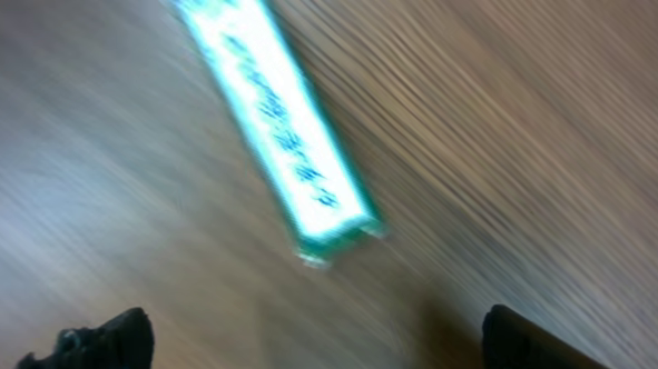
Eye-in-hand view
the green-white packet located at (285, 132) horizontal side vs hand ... left
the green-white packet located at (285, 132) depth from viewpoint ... 0.123m
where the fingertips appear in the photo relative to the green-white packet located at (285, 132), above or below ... below
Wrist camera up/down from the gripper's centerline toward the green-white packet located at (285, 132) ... up
